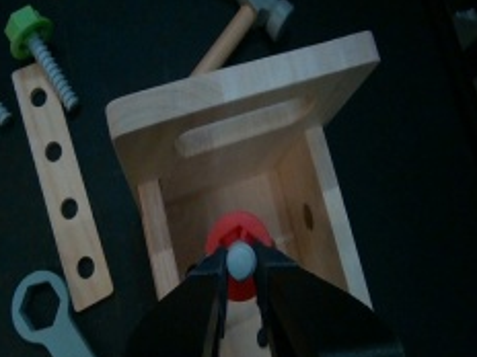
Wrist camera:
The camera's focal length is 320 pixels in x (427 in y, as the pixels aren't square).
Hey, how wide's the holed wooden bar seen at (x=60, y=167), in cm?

2.9 cm

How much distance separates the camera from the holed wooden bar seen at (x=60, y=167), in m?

0.244 m

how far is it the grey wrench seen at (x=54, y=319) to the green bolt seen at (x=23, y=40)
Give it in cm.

15.9 cm

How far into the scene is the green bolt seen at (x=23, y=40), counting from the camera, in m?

0.242 m

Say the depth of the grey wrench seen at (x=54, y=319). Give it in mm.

231 mm

